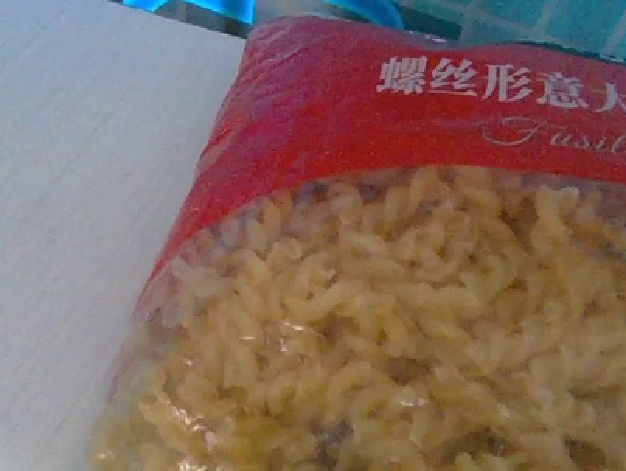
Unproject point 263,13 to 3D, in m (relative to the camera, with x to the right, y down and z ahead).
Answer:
(-0.033, -0.144, 0.408)

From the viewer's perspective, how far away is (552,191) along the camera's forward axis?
11.3 centimetres

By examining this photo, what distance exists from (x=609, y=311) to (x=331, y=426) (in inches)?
1.97

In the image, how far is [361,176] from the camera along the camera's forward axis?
0.389 ft

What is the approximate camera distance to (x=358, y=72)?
141 mm

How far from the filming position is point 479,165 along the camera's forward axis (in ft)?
0.385

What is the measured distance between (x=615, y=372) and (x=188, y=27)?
0.185 m

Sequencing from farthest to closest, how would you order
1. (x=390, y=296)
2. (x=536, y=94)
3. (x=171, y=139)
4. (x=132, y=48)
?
(x=132, y=48) > (x=171, y=139) > (x=536, y=94) > (x=390, y=296)

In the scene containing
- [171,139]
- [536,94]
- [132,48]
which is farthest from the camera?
[132,48]

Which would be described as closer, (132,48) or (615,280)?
(615,280)

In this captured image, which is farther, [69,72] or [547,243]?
[69,72]

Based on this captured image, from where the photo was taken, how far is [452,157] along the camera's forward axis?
11.9 centimetres

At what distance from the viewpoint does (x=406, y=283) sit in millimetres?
105

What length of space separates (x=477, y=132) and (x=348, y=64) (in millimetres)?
37

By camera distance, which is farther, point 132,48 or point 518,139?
point 132,48

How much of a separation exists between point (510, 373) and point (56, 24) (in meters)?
0.194

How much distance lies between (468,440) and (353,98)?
0.245ft

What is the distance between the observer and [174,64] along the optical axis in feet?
0.684

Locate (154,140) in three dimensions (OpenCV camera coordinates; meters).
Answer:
(-0.048, -0.028, 0.182)

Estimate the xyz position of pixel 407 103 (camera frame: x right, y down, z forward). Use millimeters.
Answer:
(20, -27, 131)

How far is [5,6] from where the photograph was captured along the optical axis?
0.714 ft

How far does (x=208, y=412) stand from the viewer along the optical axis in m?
0.099

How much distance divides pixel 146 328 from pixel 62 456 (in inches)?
1.34
